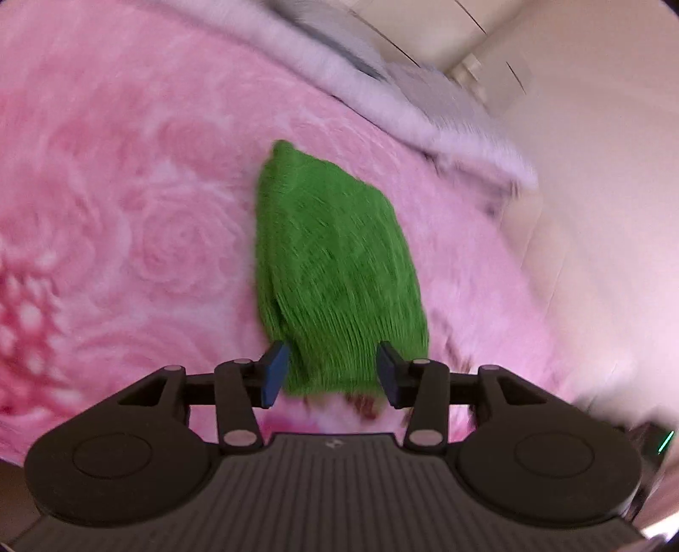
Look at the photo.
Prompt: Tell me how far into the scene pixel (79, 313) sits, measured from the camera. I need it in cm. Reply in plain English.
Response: Pixel (79, 313) sits about 14.8 cm away.

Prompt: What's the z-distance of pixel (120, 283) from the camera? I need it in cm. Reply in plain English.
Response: About 18.0 cm.

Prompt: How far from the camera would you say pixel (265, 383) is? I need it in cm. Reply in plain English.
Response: Around 9.2 cm.

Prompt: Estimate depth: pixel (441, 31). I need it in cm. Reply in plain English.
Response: 160.9 cm.

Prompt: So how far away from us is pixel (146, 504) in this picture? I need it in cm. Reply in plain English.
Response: Estimated at 3.7 cm.

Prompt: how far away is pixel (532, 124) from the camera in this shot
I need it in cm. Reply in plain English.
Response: About 132.0 cm from the camera.

